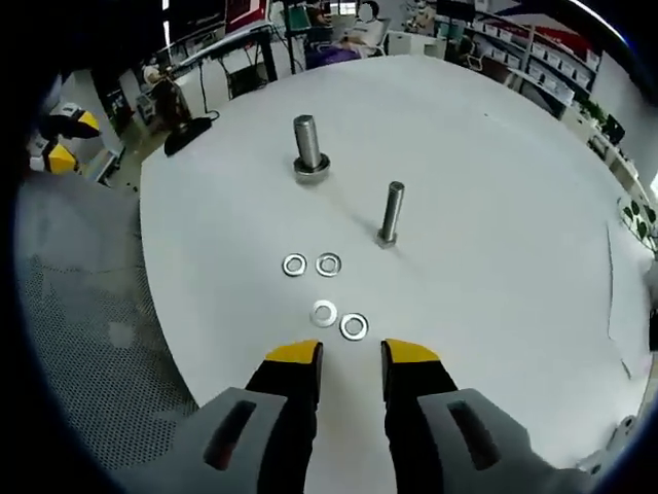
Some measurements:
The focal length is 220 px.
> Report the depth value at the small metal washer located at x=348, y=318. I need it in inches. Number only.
5.6
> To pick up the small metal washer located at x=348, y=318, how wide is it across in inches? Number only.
0.8
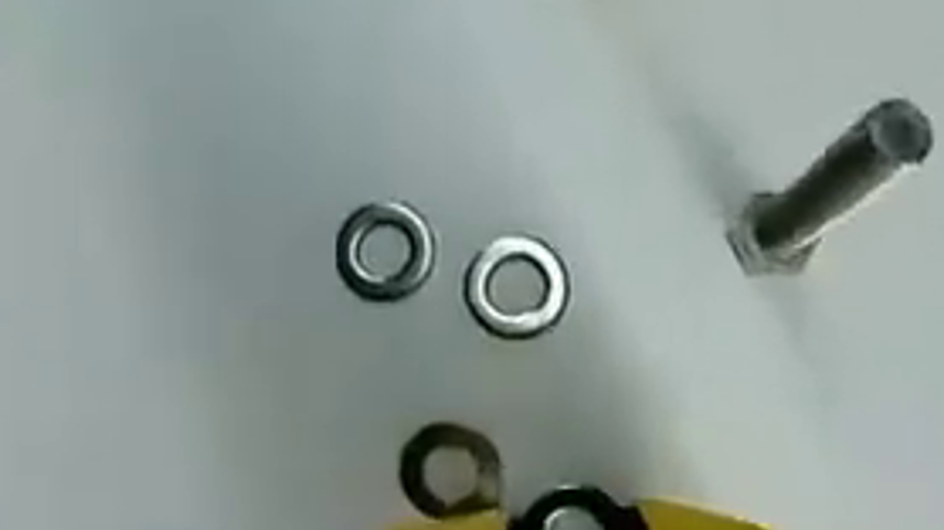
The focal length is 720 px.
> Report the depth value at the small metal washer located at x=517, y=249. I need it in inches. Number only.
5.4
